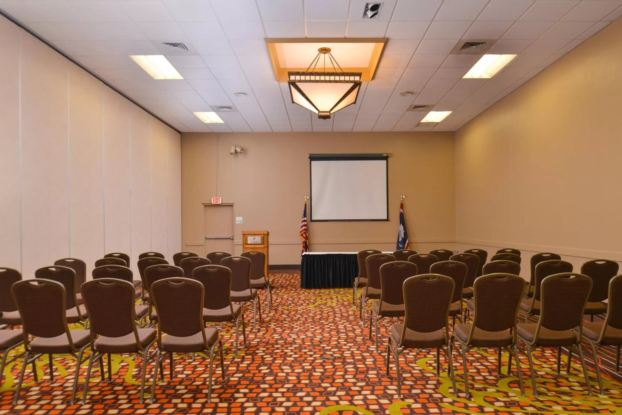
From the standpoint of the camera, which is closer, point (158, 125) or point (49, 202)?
point (49, 202)

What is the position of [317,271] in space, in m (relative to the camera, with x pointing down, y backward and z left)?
(1.39, -8.72, -0.13)

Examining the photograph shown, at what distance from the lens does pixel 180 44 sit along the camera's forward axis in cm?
609

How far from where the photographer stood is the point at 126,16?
17.3 feet

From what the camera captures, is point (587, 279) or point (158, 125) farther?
point (158, 125)

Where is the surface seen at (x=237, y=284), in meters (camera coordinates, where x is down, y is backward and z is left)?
(1.06, -5.47, 1.00)

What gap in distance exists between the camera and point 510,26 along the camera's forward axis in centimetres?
564

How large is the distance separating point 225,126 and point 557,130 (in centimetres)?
817

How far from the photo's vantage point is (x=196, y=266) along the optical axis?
5340 millimetres

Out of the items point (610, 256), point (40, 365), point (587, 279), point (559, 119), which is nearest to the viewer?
point (587, 279)

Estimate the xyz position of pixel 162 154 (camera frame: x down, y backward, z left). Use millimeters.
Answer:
(-1435, -10938, 4051)

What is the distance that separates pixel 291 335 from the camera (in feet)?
17.0

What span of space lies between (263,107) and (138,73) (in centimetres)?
302

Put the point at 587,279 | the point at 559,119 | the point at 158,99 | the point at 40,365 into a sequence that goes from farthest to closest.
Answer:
1. the point at 158,99
2. the point at 559,119
3. the point at 40,365
4. the point at 587,279

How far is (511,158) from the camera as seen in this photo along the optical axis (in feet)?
29.5

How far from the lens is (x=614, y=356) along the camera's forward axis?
4.25m

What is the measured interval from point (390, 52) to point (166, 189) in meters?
7.42

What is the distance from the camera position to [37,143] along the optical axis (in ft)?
19.5

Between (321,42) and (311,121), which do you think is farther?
(311,121)

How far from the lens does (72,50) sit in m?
6.38

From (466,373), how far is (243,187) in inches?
389

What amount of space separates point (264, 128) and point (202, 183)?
2628mm

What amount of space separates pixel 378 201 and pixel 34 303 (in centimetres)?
1027
